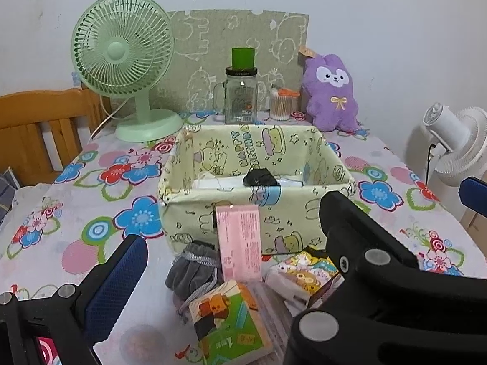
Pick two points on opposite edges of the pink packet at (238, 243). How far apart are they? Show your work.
Physical size ≈ 3.9 cm
Edge pixels: (219, 244), (260, 242)
Apparent size = √((260 - 219)² + (244 - 242)²) = 41 px
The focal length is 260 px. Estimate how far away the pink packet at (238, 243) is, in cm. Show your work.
Distance = focal length · physical size / apparent size = 260 · 3.9 / 41 = 24.7 cm
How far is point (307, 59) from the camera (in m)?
0.639
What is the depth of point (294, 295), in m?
0.206
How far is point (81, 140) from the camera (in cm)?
69.7
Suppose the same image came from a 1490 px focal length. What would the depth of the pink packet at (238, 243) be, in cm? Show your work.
Distance = focal length · physical size / apparent size = 1490 · 3.9 / 41 = 141.7 cm
